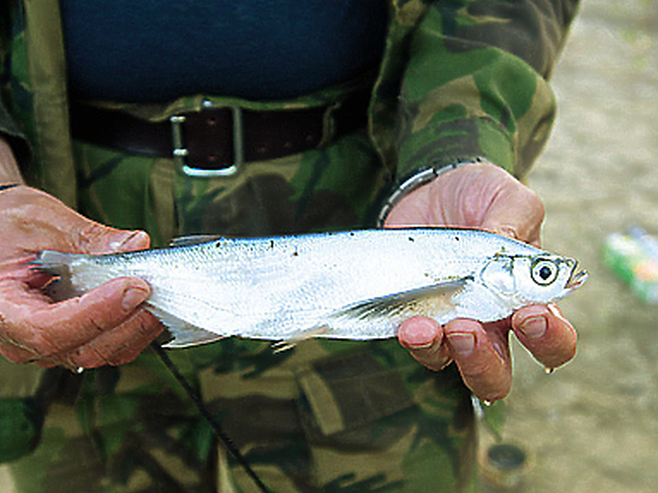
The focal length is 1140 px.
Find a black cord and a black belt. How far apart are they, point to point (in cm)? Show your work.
Black cord: at (229, 444), depth ≈ 74.1 cm
Black belt: at (219, 131), depth ≈ 77.5 cm
Gap across the image ≈ 20.8 cm
Depth gap = 77.5 - 74.1 = 3.4 cm
Distance = sqrt(gap across the image^2 + depth gap^2) = sqrt(20.8^2 + 3.4^2) = 21.1 cm
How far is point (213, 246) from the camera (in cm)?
71.5
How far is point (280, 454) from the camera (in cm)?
83.3
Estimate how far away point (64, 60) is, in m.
0.771
